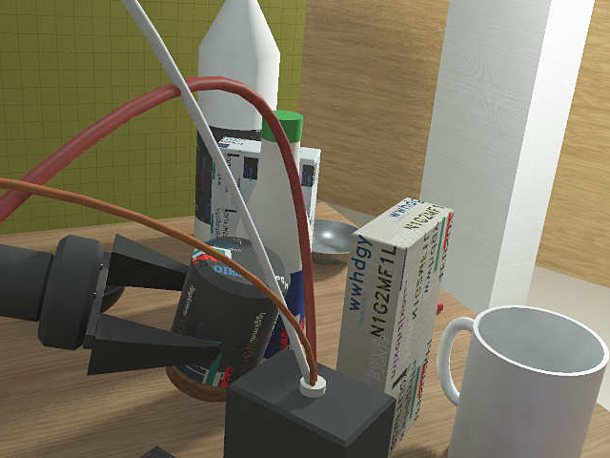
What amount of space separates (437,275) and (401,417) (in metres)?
0.112

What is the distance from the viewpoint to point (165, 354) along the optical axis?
1.519 feet

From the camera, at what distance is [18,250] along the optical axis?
0.473 metres

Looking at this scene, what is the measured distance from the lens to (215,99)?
0.757 metres

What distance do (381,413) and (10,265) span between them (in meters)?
0.259

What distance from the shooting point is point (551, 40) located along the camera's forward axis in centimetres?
166.3

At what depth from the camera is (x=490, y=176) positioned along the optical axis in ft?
6.116

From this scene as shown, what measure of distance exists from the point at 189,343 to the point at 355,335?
0.361 feet

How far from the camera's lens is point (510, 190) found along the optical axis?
180.3 centimetres

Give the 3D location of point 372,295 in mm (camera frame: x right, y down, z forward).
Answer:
(44, 43, 458)

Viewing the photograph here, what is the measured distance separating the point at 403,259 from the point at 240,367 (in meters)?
0.147

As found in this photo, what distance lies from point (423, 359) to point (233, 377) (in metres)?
0.147

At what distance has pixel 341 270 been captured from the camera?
2.699 feet

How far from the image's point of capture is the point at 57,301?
0.452m

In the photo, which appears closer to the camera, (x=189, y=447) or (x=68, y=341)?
(x=68, y=341)

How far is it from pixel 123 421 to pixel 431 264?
0.862 feet

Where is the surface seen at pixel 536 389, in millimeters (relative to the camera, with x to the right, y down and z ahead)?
(148, 103, 451)

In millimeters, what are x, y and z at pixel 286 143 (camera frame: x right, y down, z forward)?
(-9, -41, 345)

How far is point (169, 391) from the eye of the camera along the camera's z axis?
58.5 centimetres
